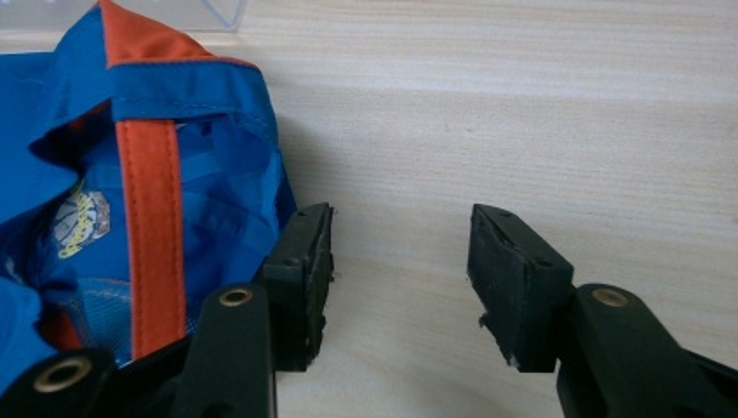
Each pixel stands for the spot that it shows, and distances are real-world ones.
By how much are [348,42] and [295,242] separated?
14.4 cm

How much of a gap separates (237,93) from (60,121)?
11.7 cm

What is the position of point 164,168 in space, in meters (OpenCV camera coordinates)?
(-0.060, -0.012, 0.110)

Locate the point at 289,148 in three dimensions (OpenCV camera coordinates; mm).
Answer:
(-39, -30, 189)

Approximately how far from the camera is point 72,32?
167mm

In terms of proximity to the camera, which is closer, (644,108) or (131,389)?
(131,389)

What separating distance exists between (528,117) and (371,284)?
0.099 metres

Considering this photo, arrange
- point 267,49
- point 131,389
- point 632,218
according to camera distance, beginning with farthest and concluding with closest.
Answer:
point 267,49 > point 632,218 > point 131,389

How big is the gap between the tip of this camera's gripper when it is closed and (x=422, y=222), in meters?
0.055

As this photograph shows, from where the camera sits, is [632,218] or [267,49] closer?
[632,218]

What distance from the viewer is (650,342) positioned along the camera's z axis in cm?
5.7

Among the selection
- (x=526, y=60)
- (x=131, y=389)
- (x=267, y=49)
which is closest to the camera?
(x=131, y=389)

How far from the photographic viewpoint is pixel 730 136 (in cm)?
14.3

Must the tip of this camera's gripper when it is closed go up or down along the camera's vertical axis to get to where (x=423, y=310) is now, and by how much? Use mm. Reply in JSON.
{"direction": "down", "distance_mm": 36}

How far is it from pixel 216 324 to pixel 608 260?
0.472 feet

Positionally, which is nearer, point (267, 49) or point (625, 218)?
point (625, 218)

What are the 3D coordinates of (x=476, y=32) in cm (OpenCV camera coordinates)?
(5.0, -8.2, 17.5)

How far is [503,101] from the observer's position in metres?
0.165

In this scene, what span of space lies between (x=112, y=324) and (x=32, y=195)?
0.354 ft

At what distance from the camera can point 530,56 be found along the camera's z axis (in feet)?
0.546

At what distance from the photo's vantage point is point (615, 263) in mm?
144

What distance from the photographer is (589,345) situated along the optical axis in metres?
0.060

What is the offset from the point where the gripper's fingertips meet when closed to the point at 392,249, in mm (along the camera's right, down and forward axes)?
(2, 12, 54)

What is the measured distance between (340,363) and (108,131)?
0.178m

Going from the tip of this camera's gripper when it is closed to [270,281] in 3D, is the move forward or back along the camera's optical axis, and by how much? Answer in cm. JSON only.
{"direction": "back", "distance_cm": 4.0}

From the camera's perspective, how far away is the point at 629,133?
0.151 metres

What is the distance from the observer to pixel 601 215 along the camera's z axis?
0.149 m
